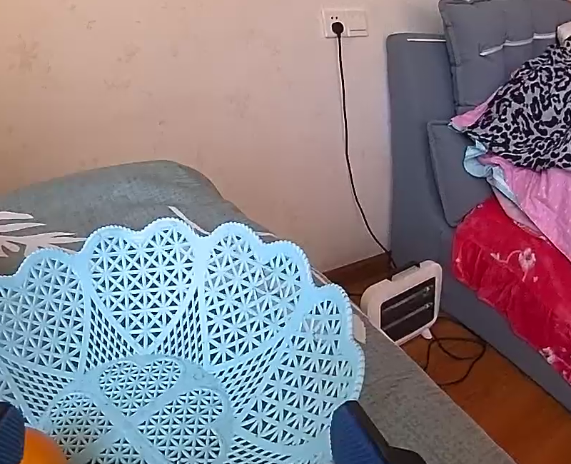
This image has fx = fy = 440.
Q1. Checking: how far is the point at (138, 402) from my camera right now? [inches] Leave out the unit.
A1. 7.8

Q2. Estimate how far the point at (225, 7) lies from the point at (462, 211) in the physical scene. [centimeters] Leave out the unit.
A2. 91.6

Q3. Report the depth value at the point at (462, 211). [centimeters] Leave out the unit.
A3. 133.3

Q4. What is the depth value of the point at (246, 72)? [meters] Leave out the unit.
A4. 1.180

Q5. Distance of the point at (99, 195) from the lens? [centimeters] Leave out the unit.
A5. 43.0

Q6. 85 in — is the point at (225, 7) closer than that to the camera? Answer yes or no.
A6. yes

